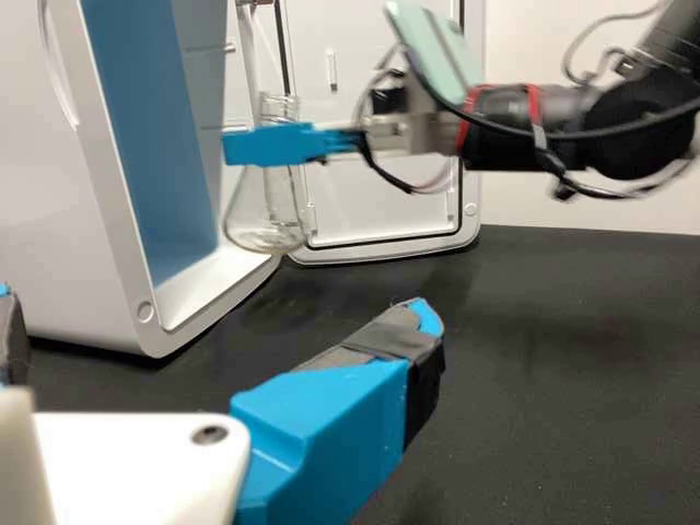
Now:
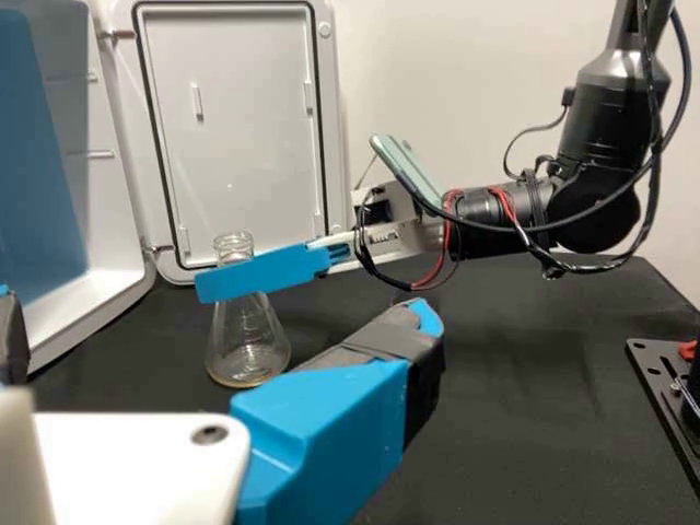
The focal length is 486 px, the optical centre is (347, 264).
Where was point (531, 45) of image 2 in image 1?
out of view
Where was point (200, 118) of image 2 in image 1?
[334, 88]
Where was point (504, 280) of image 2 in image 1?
[683, 273]
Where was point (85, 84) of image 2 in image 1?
[223, 56]
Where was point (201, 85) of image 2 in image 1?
[337, 51]
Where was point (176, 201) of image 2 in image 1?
[305, 178]
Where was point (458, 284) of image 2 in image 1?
[624, 276]
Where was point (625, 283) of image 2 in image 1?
out of view
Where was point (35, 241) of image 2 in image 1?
[172, 217]
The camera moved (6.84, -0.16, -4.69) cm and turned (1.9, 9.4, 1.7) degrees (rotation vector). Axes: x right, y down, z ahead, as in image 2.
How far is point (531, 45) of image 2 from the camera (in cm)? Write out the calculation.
Match in image 1: out of view, so can't triangulate
Depth by eye ≈ 68.5 cm
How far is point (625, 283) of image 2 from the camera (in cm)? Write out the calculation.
Match in image 1: out of view, so can't triangulate
Depth by eye ≈ 62.0 cm
